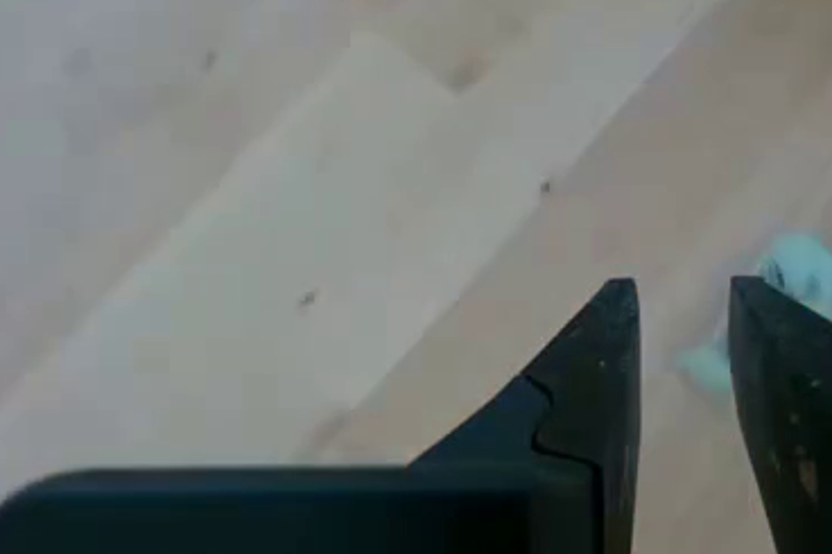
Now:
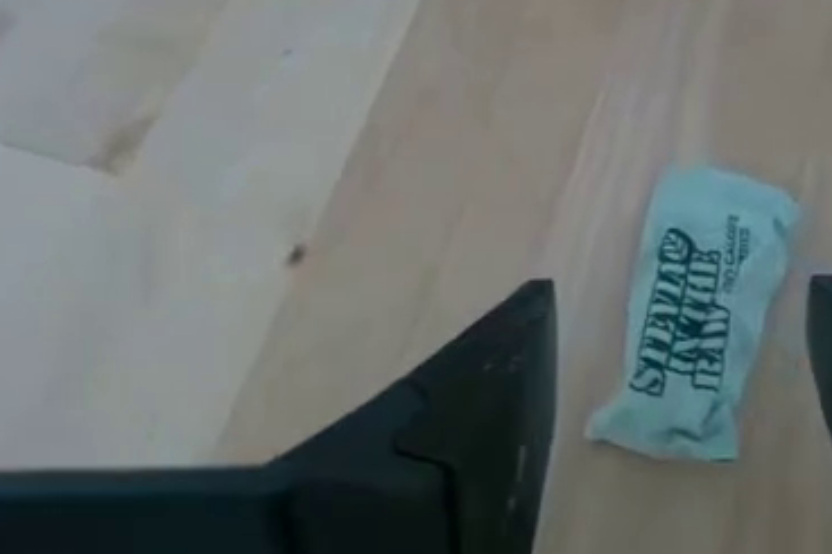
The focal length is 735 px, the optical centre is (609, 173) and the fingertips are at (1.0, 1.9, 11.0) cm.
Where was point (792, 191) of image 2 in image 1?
out of view
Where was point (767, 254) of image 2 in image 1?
[823, 307]
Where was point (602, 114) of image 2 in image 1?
[762, 175]
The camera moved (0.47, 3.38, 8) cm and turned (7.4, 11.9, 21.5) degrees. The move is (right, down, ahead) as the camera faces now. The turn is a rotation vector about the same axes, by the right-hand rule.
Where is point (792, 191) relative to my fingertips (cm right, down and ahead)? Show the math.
In image 1: out of view, so can't triangulate
Depth ~ 15.0 cm
Right of the camera = (x - centre x) * depth / focal length = (792 - 609) * 15.0 / 735 = 3.7 cm
Down from the camera = (y - centre y) * depth / focal length = (191 - 173) * 15.0 / 735 = 0.4 cm
Offset = (right, down, depth) - fingertips = (3.7, 0.4, 15.0) - (1.0, 1.9, 11.0) = (2.7, -1.5, 4.0) cm
Between the fingers? no
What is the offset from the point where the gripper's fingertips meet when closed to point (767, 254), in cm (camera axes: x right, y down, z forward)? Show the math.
In image 1: (823, 307)
Lens distortion: small
Corrected for the turn = (823, 307) rotated by (-7.4, -11.9, -21.5) degrees = (722, 338)
Shift in y = 338 - 254 = 84 px
Pixels from centre = 338 - 173 = 165 px
Depth = (focal length * move down - pixels from centre * move ahead) / shift = (735 * 3.38 - 165 * 8) / 84 = (2484.3 - 1320) / 84 = 1164.3 / 84 = 13.9 cm
Right of the camera = (x - centre x) * depth / focal length = (767 - 609) * 13.9 / 735 = 3.0 cm
Down from the camera = (y - centre y) * depth / focal length = (254 - 173) * 13.9 / 735 = 1.5 cm
Offset = (right, down, depth) - fingertips = (3.0, 1.5, 13.9) - (1.0, 1.9, 11.0) = (2.0, -0.4, 2.9) cm
Between the fingers? no
